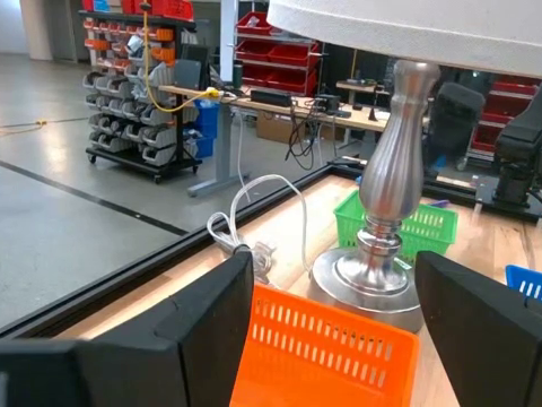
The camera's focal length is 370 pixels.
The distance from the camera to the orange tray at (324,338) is 11.4 inches.
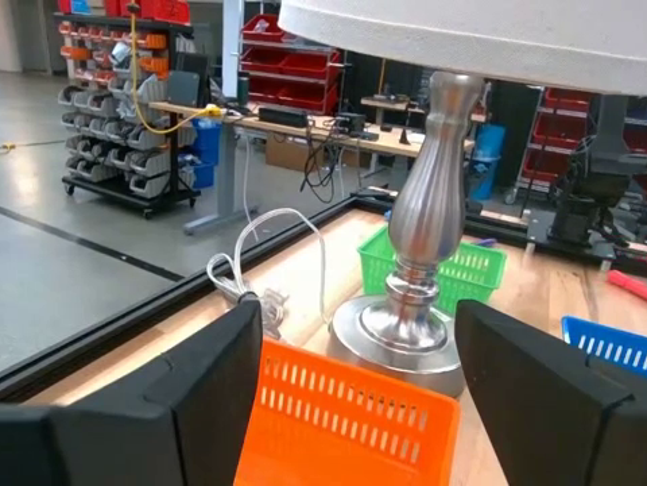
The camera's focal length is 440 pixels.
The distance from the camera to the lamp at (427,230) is 13.0 inches.
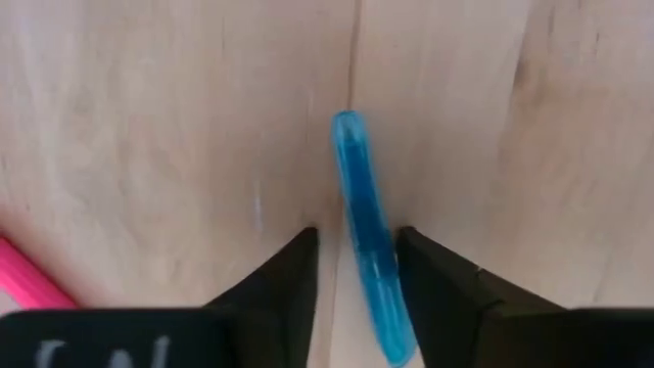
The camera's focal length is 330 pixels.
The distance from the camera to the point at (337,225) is 3.9 inches.
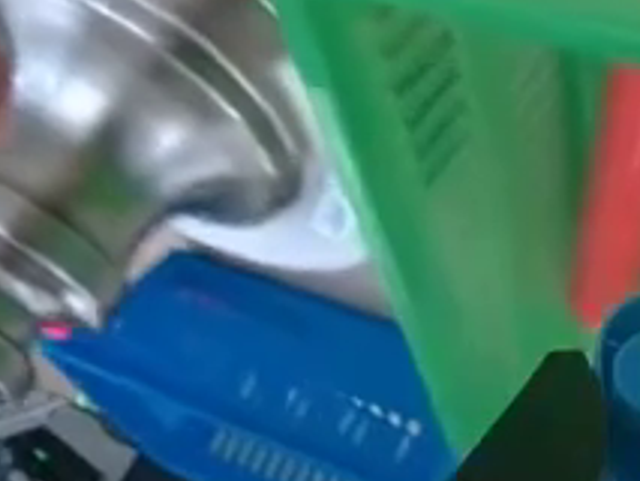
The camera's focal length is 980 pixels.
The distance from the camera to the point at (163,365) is 13.2 inches.
